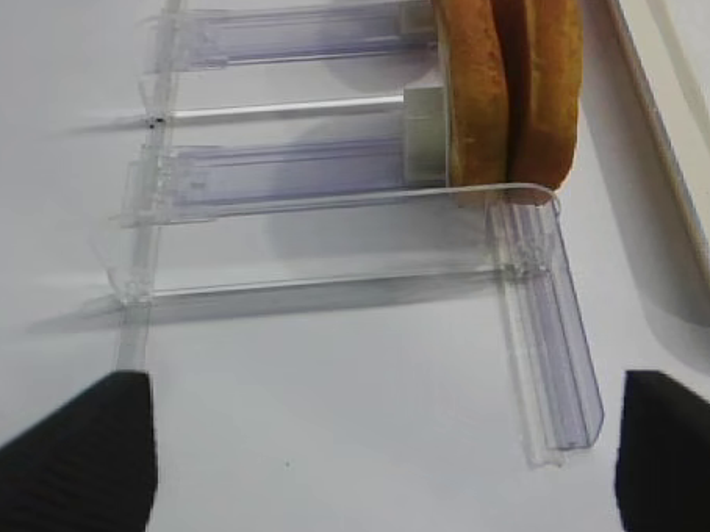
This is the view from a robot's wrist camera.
What depth would a depth sensor at the camera report for the surface at (584,521)?
26.9 centimetres
distance the surface at (657,496) and the surface at (699,41)
34.8 centimetres
What is the distance between the camera and the bun halves seen at (510,74)?
27.7 centimetres
In terms of distance to the camera, which is greater: the surface at (657,496) or the surface at (166,395)?
The surface at (166,395)
